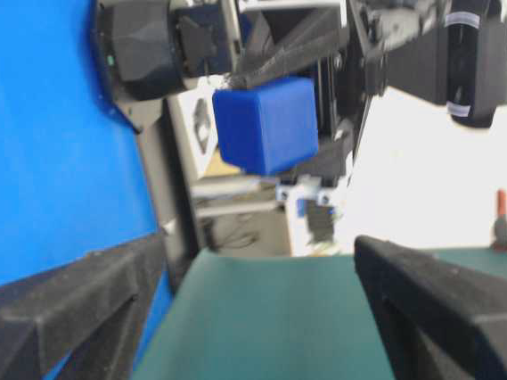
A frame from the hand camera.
> i wonder if the blue block near (265, 123) is wider than 1 inch
Yes.
> Could you estimate how far the blue block near (265, 123) is from the camera, in inches? Round it.
11
